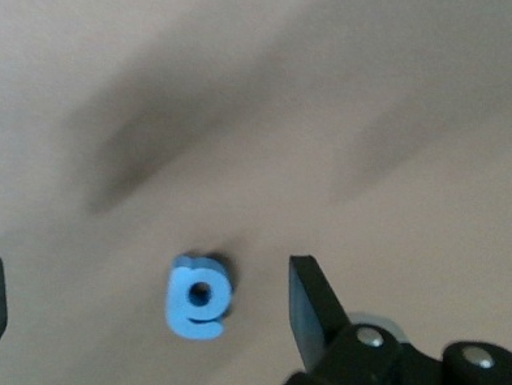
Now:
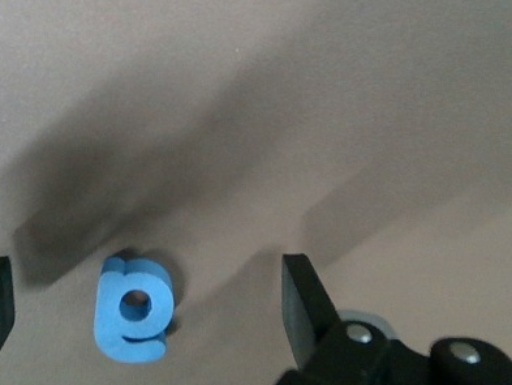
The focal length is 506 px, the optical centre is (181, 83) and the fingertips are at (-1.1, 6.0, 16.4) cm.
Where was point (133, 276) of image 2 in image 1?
[198, 271]
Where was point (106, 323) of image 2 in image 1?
[176, 308]
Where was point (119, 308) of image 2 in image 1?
[186, 296]
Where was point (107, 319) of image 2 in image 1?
[177, 305]
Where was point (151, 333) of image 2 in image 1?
[212, 315]
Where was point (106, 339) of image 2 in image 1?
[176, 321]
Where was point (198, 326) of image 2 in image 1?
[255, 300]
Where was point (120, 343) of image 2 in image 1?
[188, 324]
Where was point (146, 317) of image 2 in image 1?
[208, 303]
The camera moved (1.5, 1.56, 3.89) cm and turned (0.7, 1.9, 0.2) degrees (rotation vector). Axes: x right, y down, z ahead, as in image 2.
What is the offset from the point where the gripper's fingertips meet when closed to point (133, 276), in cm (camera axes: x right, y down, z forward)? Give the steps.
In image 1: (198, 271)
Lens distortion: small
Corrected for the turn = (198, 271) rotated by (-0.7, -1.9, -0.2) degrees = (182, 278)
Shift in x = 182 − 133 = 49 px
Pixels from centre = 182 − 181 = 1 px
Depth = (focal length × move right − pixels from centre × move ahead) / shift = (506 × 1.5 − 1 × 3.89) / 49 = (759 − 3.89) / 49 = 755.11 / 49 = 15.4 cm
Right of the camera = (x − centre x) × depth / focal length = (133 − 181) × 15.4 / 506 = -1.5 cm
Down from the camera = (y − centre y) × depth / focal length = (276 − 83) × 15.4 / 506 = 5.9 cm
From the fingertips = (right, down, depth) − fingertips = (-1.5, 5.9, 15.4) − (-1.1, 6.0, 16.4) = (-0.4, -0.1, -1.0) cm
If I closed now, would that point be between the fingertips? yes
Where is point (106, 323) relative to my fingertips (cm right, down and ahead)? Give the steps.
In image 1: (176, 308)
Lens distortion: small
Corrected for the turn = (176, 308) rotated by (-0.7, -1.9, -0.2) degrees = (160, 316)
Shift in x = 160 − 106 = 54 px
Pixels from centre = 160 − 181 = -21 px
Depth = (focal length × move right − pixels from centre × move ahead) / shift = (506 × 1.5 − (-21) × 3.89) / 54 = (759 − (-81.69)) / 54 = 840.69 / 54 = 15.6 cm
Right of the camera = (x − centre x) × depth / focal length = (106 − 181) × 15.6 / 506 = -2.3 cm
Down from the camera = (y − centre y) × depth / focal length = (323 − 83) × 15.6 / 506 = 7.4 cm
From the fingertips = (right, down, depth) − fingertips = (-2.3, 7.4, 15.6) − (-1.1, 6.0, 16.4) = (-1.2, 1.4, -0.8) cm
If I closed now, would that point be between the fingertips? maybe
